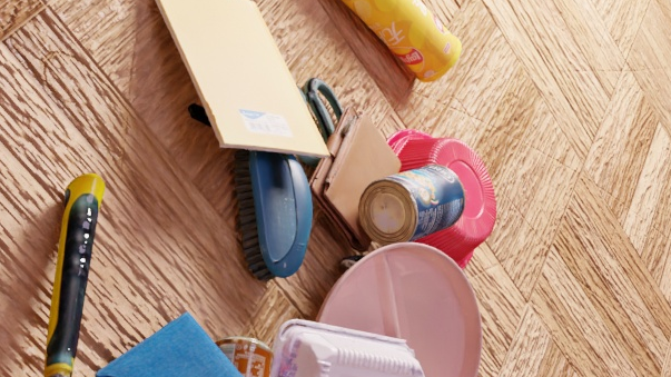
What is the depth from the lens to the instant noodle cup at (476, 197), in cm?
124.4
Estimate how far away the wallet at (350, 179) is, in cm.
111.9
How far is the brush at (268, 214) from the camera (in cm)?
100.6
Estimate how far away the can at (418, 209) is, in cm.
111.1
